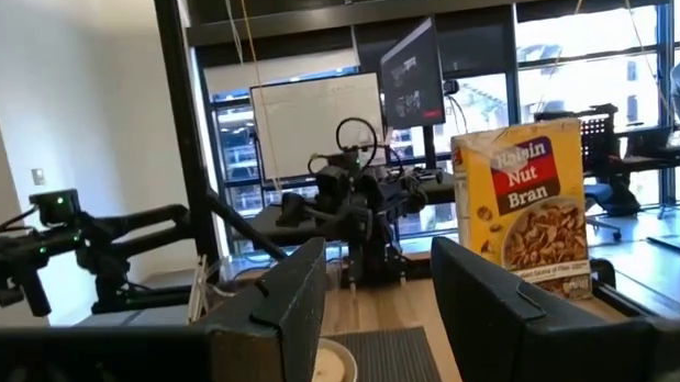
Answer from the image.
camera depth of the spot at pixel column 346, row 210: 0.601 metres
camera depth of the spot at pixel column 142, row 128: 3.372 metres
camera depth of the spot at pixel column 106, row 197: 3.208 metres
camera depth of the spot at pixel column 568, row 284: 0.596 metres
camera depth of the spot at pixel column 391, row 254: 0.808 metres
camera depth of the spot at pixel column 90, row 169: 3.058 metres
